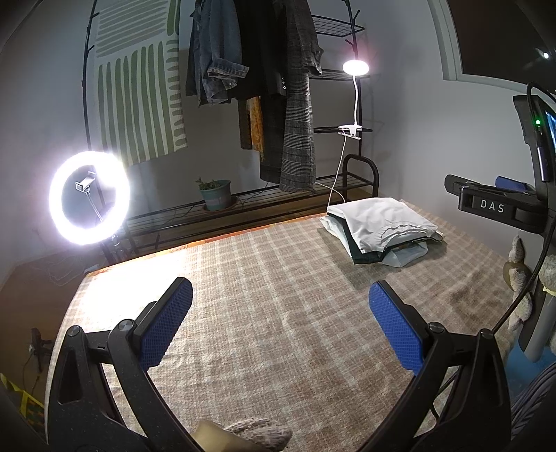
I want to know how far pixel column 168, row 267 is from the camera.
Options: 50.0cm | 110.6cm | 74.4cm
50.0cm
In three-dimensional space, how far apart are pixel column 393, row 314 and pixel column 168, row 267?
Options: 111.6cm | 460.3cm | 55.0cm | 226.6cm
55.0cm
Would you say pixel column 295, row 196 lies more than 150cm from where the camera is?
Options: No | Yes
No
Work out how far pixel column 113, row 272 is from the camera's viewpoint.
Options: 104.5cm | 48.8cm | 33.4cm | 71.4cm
48.8cm
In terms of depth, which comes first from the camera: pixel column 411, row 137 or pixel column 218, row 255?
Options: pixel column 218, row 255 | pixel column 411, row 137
pixel column 218, row 255
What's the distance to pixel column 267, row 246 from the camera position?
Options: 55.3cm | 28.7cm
55.3cm
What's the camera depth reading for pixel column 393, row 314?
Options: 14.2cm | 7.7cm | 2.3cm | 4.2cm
7.7cm
